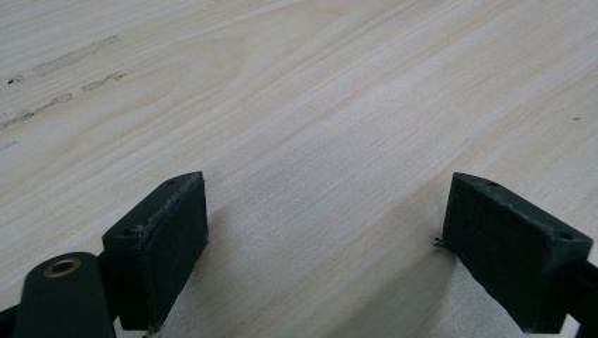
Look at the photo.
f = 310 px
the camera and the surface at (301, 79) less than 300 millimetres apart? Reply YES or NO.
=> YES
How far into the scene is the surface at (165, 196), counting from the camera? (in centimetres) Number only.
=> 7.4
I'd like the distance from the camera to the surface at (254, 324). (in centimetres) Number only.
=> 9.5
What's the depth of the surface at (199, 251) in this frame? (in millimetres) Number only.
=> 94
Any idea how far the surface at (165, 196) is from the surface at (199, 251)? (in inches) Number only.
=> 1.1
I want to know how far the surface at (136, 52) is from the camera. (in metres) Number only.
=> 0.149
